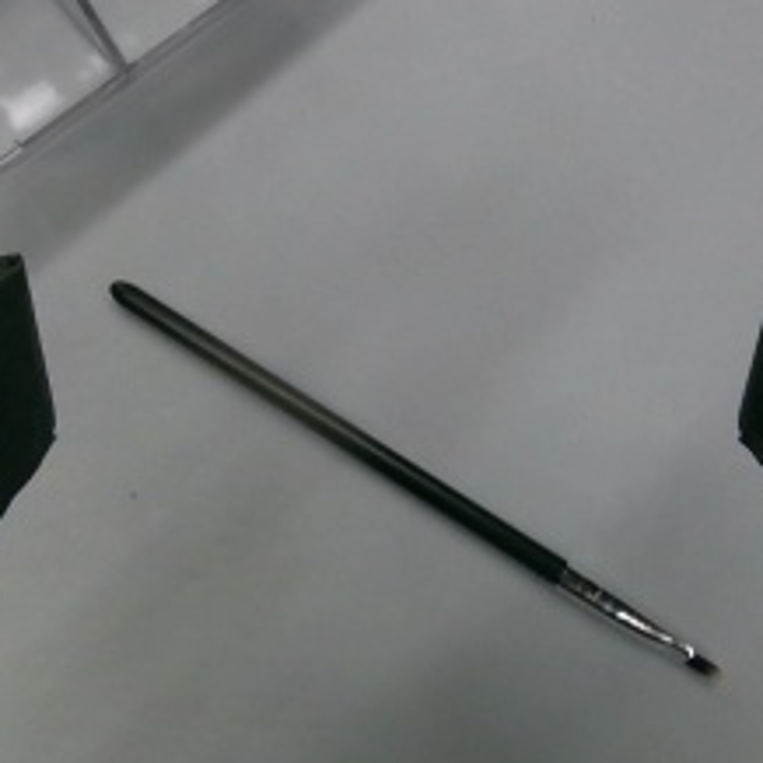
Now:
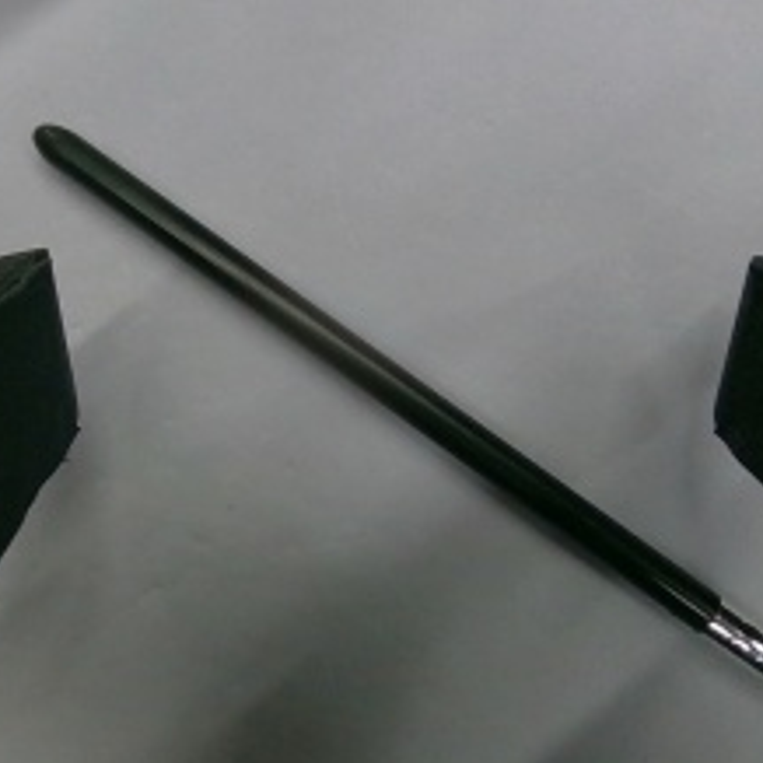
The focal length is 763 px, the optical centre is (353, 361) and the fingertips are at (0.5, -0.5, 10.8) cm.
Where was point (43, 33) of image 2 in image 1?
[115, 223]
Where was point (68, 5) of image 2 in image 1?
[130, 205]
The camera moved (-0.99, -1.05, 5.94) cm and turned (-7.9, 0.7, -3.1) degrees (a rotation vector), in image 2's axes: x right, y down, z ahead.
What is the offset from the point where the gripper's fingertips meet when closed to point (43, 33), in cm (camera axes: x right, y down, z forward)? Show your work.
Same point in image 1: (115, 223)
Lens distortion: small
With the camera's turn undone = (115, 223) rotated by (7.9, -0.7, 3.1) degrees = (107, 96)
Shift in x = 107 - 43 = 64 px
Pixels from centre = 107 - 353 = -246 px
Depth = (focal length · move right - pixels from centre · move ahead) / shift = (763 · (-0.99) - (-246) · 5.94) / 64 = (-755.37 - (-1461.24)) / 64 = 705.87 / 64 = 11.0 cm
Right of the camera = (x - centre x) · depth / focal length = (43 - 353) · 11.0 / 763 = -4.5 cm
Down from the camera = (y - centre y) · depth / focal length = (33 - 361) · 11.0 / 763 = -4.7 cm
Offset = (right, down, depth) - fingertips = (-4.5, -4.7, 11.0) - (0.5, -0.5, 10.8) = (-5.0, -4.2, 0.2) cm
Would the fingertips close on that exact spot? no
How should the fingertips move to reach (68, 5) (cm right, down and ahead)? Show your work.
Same point in image 1: (130, 205)
Lens distortion: small
With the camera's turn undone = (130, 205) rotated by (7.9, -0.7, 3.1) degrees = (123, 78)
Shift in y = 78 - 5 = 73 px
Pixels from centre = 78 - 361 = -283 px
Depth = (focal length · move down - pixels from centre · move ahead) / shift = (763 · (-1.05) - (-283) · 5.94) / 73 = (-801.15 - (-1681.02)) / 73 = 879.87 / 73 = 12.1 cm
Right of the camera = (x - centre x) · depth / focal length = (68 - 353) · 12.1 / 763 = -4.5 cm
Down from the camera = (y - centre y) · depth / focal length = (5 - 361) · 12.1 / 763 = -5.6 cm
Offset = (right, down, depth) - fingertips = (-4.5, -5.6, 12.1) - (0.5, -0.5, 10.8) = (-5.0, -5.1, 1.3) cm
Would the fingertips close on that exact spot? no
